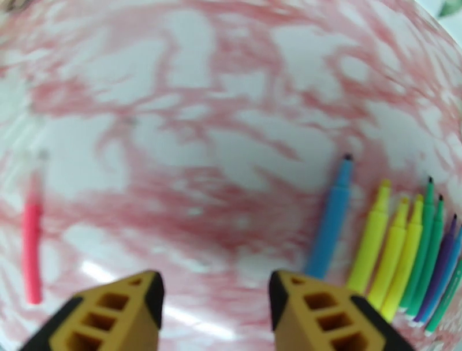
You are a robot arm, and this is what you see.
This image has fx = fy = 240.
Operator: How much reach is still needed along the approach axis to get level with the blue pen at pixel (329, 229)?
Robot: 4.8 cm more.
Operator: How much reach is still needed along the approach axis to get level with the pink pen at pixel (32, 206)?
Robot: 5.6 cm more.
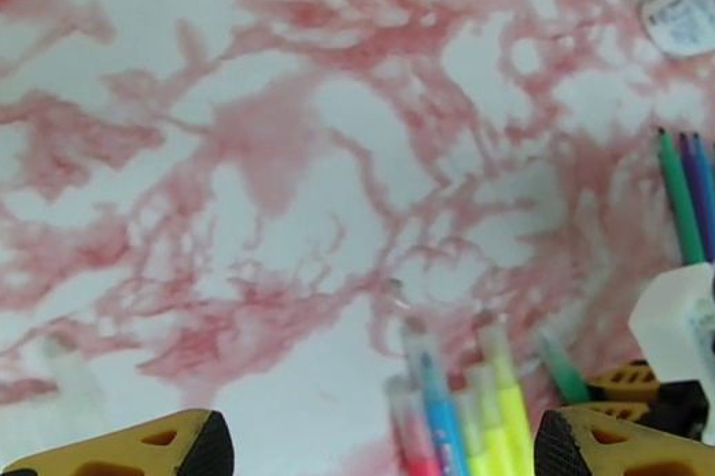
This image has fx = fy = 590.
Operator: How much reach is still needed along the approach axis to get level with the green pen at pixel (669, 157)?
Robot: 32.6 cm more.
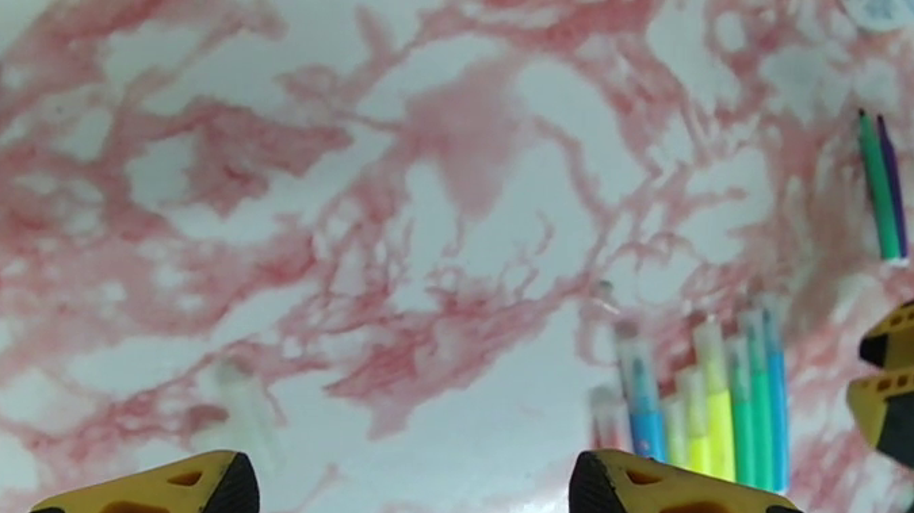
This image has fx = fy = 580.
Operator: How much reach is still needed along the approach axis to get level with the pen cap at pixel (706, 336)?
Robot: 13.8 cm more.
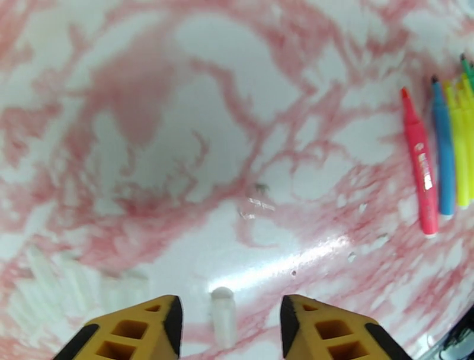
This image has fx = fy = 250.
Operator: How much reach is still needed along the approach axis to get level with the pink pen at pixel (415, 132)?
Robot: 8.0 cm more.
